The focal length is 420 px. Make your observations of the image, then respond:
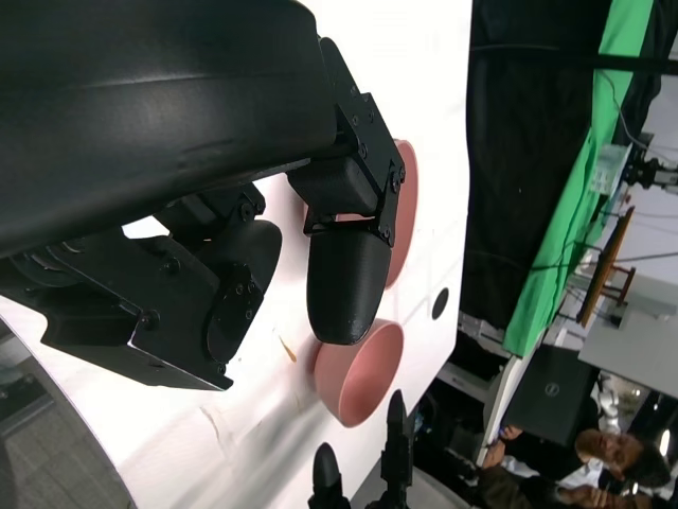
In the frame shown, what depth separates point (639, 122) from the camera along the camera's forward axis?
1.226 meters

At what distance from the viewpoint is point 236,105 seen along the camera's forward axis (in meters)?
0.070

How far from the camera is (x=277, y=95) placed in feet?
0.256

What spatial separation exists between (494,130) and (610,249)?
53.4cm

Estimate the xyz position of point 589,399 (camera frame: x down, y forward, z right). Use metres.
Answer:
(0.525, 1.510, 0.888)

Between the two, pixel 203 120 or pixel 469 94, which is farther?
pixel 469 94

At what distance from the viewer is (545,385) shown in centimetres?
152.7

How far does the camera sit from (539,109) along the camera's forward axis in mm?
875

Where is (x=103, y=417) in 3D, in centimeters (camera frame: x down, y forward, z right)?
(10.3, 26.3, -15.2)

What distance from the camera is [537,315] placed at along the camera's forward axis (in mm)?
1142

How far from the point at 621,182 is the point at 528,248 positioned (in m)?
0.516

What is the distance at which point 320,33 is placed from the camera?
12.22 inches

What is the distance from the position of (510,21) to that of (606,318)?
3.974 ft

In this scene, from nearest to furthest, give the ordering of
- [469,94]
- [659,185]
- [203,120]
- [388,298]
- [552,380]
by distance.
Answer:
[203,120]
[388,298]
[469,94]
[659,185]
[552,380]

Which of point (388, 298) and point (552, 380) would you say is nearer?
point (388, 298)

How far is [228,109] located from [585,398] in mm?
1744

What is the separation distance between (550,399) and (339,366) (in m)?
1.385

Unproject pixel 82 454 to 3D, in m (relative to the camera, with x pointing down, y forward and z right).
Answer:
(0.494, 1.026, -0.649)

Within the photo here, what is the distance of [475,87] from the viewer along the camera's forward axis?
0.905 meters

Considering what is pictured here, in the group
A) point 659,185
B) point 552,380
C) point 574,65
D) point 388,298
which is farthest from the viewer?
point 552,380

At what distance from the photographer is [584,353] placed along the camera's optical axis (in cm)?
148.0

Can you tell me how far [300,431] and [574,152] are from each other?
788 mm
